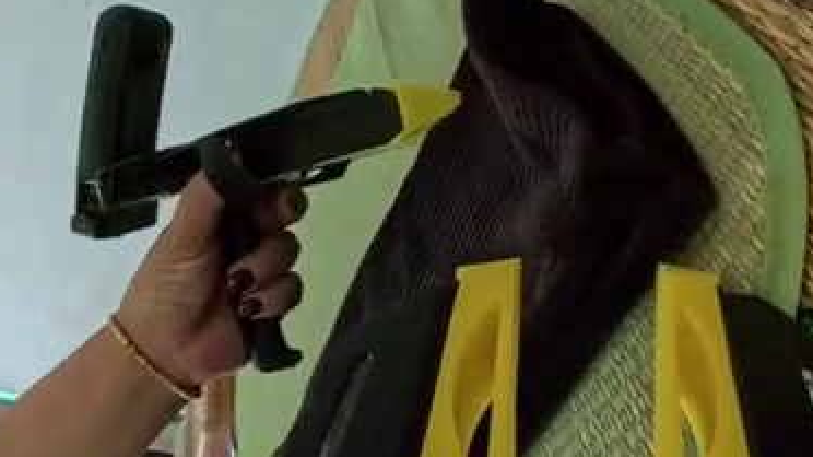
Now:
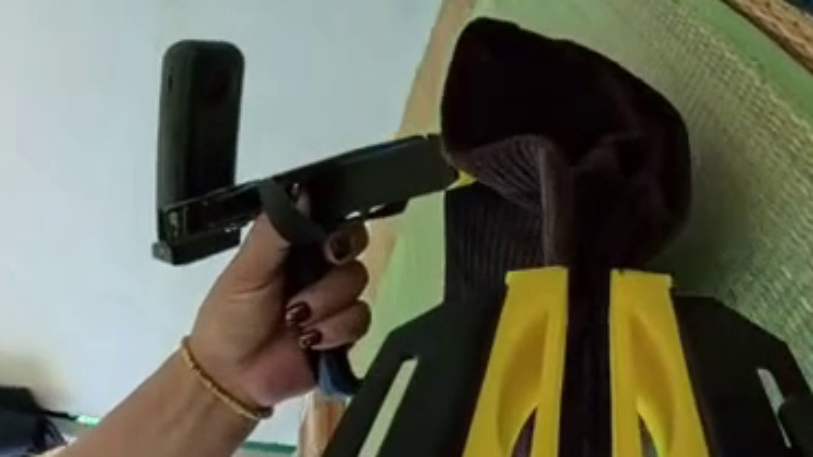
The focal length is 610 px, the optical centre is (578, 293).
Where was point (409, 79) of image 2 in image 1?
[309, 33]
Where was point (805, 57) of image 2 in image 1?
[729, 6]
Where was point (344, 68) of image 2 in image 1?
[243, 19]
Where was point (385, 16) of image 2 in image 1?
out of view
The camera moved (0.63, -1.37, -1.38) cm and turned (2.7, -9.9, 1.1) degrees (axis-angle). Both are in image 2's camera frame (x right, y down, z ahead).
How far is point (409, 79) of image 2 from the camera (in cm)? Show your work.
Same point in image 1: (309, 33)
Lens distortion: too large to triangulate
Depth by eye ≈ 138.5 cm
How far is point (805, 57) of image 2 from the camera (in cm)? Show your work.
Same point in image 1: (729, 6)
Lens distortion: too large to triangulate
Depth by eye ≈ 29.8 cm
